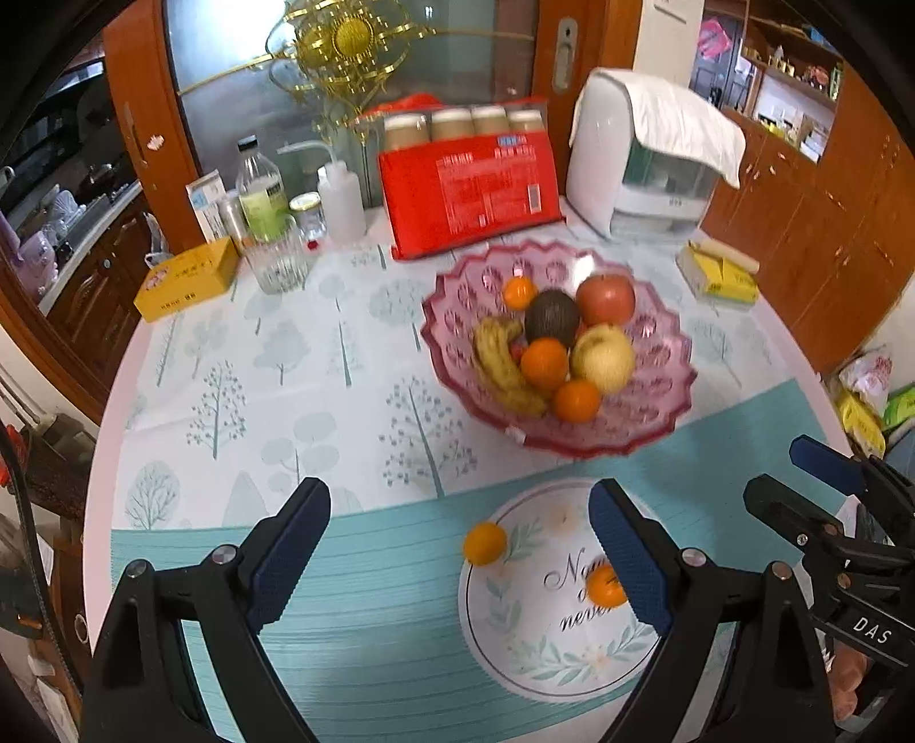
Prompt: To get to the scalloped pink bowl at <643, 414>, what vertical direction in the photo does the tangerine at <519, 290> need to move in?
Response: down

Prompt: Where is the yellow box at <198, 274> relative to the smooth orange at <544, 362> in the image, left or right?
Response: left

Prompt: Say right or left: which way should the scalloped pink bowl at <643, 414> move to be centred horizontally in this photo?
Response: left

